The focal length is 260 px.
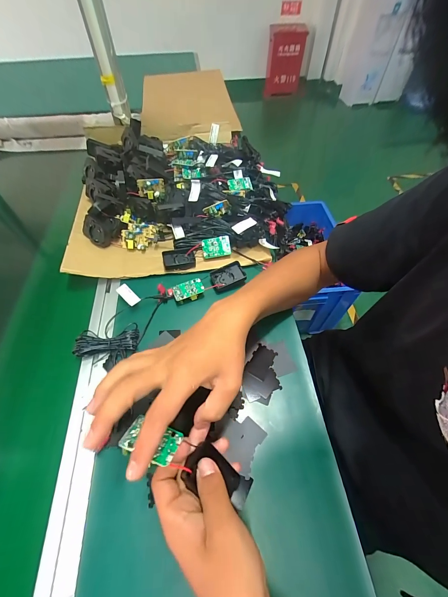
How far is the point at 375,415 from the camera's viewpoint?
1.166 feet

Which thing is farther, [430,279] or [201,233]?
[201,233]

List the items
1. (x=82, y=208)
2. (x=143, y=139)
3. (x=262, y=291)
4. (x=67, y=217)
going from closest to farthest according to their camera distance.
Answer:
1. (x=262, y=291)
2. (x=82, y=208)
3. (x=143, y=139)
4. (x=67, y=217)

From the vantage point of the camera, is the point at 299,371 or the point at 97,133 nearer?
the point at 299,371

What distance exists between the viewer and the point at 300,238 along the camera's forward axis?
1.28m

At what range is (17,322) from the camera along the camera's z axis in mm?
1034

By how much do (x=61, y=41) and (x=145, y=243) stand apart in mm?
651

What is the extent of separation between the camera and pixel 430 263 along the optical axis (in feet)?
0.85

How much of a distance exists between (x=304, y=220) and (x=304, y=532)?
1234mm

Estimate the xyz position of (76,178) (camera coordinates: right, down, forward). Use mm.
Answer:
(-499, -407, 888)

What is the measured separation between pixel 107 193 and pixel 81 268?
0.19 m

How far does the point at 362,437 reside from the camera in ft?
1.20

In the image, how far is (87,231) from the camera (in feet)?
1.65

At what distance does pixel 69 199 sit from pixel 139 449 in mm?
1048

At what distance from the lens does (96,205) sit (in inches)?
19.42

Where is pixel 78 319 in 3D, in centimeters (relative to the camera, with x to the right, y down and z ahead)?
(-66.7, 9.7, 120.5)

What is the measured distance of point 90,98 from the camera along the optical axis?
31.88 inches

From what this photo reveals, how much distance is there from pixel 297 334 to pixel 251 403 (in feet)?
0.45

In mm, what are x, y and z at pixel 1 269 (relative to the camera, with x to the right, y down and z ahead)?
(-789, -103, 933)

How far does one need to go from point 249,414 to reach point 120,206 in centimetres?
46.6

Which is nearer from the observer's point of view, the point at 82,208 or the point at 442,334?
the point at 442,334

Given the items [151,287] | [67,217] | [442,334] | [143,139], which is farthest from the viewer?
[67,217]

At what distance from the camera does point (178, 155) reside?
0.58 meters
